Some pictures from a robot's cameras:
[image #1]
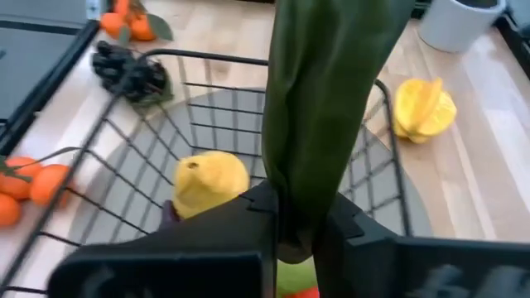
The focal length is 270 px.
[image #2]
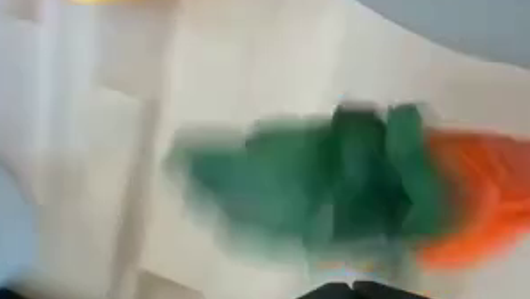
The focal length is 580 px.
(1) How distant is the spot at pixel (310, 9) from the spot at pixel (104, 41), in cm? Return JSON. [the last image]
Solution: {"estimate_cm": 12.9}
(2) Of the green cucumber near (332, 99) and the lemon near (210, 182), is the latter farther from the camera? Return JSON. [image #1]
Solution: {"estimate": true}
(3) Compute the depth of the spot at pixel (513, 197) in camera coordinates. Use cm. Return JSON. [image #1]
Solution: {"estimate_cm": 30.8}
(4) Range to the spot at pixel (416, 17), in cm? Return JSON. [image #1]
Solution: {"estimate_cm": 50.1}
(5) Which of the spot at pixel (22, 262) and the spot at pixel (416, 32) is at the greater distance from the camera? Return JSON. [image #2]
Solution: {"estimate": "spot at pixel (22, 262)"}
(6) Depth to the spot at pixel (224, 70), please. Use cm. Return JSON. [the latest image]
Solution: {"estimate_cm": 33.4}
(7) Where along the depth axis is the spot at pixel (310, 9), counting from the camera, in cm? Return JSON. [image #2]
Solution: {"estimate_cm": 31.3}
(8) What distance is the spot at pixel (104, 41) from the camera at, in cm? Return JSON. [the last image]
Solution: {"estimate_cm": 36.0}
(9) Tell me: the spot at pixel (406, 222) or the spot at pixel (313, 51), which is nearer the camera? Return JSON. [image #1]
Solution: {"estimate": "spot at pixel (313, 51)"}
